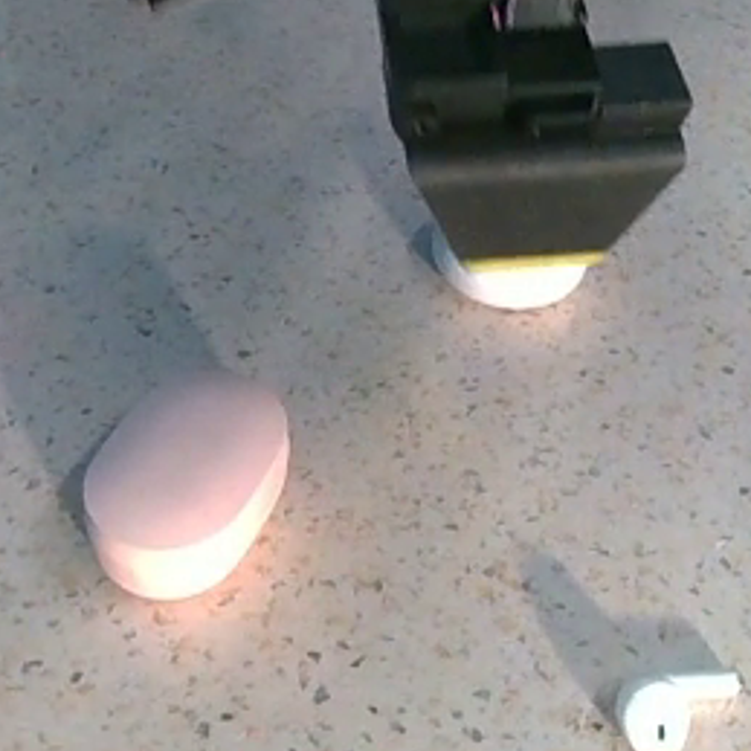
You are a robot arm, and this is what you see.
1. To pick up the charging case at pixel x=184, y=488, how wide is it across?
Around 5.7 cm
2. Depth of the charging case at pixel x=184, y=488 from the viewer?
Around 26.2 cm
